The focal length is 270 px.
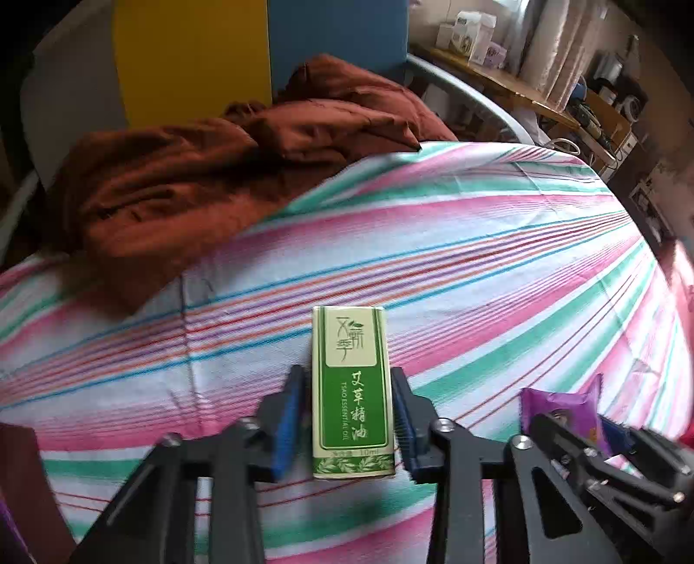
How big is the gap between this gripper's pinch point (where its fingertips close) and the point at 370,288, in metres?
0.050

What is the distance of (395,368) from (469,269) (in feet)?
0.317

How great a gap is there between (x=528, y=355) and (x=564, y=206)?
9.08 inches

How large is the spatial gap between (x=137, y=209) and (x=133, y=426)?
0.397 ft

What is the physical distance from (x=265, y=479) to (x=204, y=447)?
0.022 meters

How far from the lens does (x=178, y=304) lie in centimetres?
13.2

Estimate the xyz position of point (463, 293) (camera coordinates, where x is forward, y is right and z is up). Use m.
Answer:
(0.158, 0.075, 0.007)

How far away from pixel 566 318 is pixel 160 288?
28.0 cm

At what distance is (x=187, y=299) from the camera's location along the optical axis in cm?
13.4

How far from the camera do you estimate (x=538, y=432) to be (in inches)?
4.24

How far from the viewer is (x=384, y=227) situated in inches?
6.75

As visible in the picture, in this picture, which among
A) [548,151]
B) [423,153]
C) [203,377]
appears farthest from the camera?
[548,151]

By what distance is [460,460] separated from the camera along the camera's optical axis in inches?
2.37

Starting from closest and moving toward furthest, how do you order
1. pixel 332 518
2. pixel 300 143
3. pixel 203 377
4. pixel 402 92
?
pixel 332 518, pixel 203 377, pixel 300 143, pixel 402 92

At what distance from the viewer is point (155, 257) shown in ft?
0.371

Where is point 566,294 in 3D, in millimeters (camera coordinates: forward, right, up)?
(170, 189, 8)

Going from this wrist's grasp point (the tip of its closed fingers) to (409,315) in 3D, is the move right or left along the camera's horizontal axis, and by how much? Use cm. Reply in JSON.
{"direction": "right", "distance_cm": 3.6}

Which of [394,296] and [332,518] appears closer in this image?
[332,518]

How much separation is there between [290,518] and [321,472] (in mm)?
43

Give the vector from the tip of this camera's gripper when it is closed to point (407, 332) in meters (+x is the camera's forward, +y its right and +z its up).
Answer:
(0.012, 0.034, 0.019)

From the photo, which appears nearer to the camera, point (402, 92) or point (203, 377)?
point (203, 377)

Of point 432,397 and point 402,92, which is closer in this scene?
point 432,397

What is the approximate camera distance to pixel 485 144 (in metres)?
0.221

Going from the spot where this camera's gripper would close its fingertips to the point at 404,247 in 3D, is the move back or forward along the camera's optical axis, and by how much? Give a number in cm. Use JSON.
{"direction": "forward", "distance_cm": 3.6}

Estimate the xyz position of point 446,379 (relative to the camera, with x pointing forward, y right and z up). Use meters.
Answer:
(0.133, 0.055, -0.041)

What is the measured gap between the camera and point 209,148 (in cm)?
13.3

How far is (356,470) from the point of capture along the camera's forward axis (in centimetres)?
8.4
